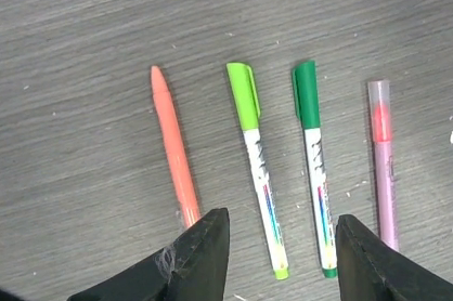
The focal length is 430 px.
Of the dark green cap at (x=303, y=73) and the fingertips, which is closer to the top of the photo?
The dark green cap at (x=303, y=73) is closer to the top edge than the fingertips.

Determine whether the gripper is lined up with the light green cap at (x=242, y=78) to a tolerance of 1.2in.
No.

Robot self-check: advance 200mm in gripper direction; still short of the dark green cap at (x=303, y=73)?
No.

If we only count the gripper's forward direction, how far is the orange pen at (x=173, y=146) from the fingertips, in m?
Around 0.092m to go.

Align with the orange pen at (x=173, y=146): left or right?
It's left for the orange pen at (x=173, y=146).

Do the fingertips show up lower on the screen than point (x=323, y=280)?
No.

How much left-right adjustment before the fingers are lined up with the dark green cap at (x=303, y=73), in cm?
My estimate is 1.3cm right.

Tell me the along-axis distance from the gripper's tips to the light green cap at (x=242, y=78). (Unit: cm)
The light green cap at (x=242, y=78) is 12.3cm ahead.

